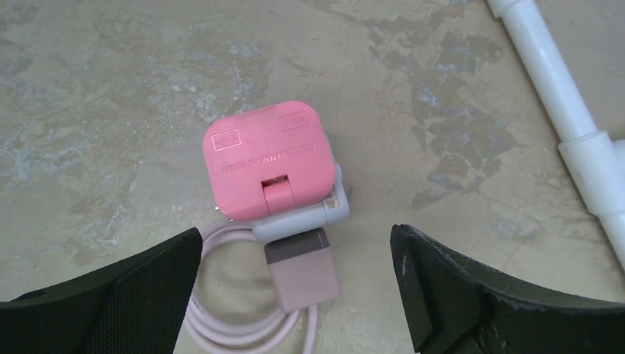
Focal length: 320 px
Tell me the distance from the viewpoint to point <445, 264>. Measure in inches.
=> ~3.7 in
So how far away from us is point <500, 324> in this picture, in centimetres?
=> ~6.8 cm
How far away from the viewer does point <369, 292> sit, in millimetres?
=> ~254 mm
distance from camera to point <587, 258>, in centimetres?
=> ~27.7 cm
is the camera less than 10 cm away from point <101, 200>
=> no
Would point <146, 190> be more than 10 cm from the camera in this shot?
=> yes
